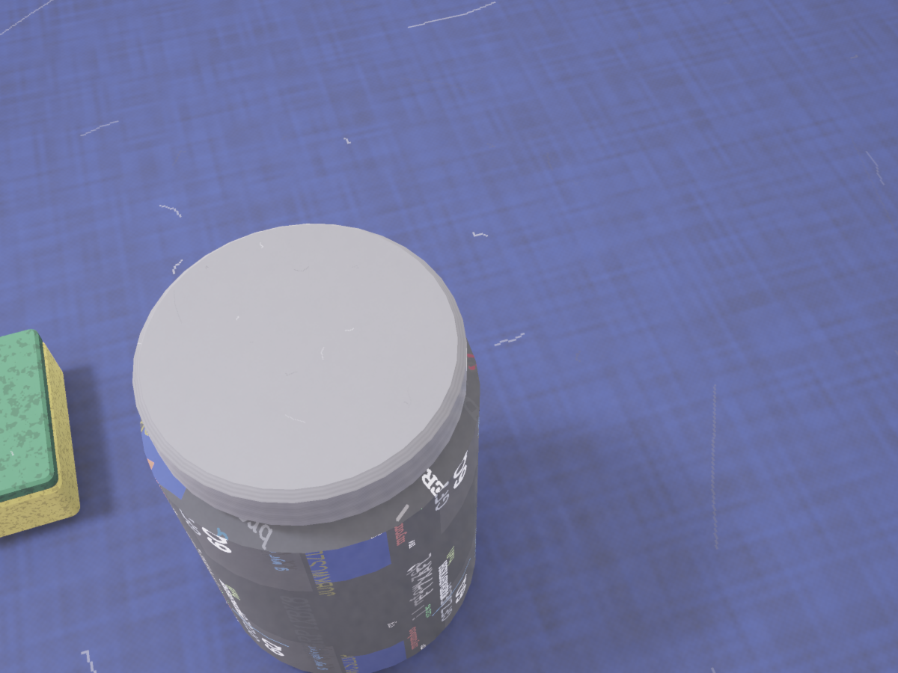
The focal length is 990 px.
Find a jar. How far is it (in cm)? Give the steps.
Position in the image: (318, 440)
Edges: (156, 479), (478, 422)
Apparent size = sqrt((478 - 156)**2 + (479 - 422)**2) = 327 px
True size ~ 7.2 cm
Distance from the camera = focal length * true size / apparent size = 990 * 7.2 / 327 = 21.8 cm
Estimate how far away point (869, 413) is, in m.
0.338
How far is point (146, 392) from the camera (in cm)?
20.7
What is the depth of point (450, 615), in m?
0.289
